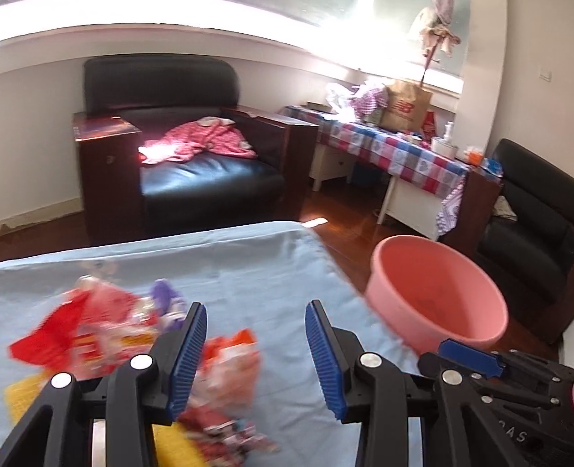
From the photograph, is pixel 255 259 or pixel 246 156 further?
pixel 246 156

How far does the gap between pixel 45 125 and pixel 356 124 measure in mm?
1738

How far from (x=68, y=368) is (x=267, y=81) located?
6.114 ft

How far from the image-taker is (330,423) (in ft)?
0.641

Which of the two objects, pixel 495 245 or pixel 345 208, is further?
pixel 345 208

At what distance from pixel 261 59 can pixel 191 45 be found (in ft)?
1.589

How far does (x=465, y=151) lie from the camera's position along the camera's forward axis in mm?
1506

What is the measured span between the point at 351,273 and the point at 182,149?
0.880 metres

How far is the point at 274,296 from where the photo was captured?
0.321m

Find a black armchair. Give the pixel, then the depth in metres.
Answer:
(211, 184), 0.903 metres

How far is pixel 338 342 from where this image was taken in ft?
0.294

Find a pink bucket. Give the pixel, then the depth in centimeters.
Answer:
(438, 298), 43.8 centimeters

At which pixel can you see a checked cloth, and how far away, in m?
[397,147], 1.405 m

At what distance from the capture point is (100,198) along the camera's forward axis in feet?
2.149

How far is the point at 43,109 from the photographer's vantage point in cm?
82.8

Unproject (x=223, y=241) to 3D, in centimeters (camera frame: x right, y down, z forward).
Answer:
(-8.4, 1.1, 36.7)

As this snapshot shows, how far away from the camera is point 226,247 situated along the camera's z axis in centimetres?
36.2

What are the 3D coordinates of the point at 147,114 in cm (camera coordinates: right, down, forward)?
(-60.3, -53.4, 104.8)

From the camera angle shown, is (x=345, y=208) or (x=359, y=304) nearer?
(x=359, y=304)

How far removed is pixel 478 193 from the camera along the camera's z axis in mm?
1111
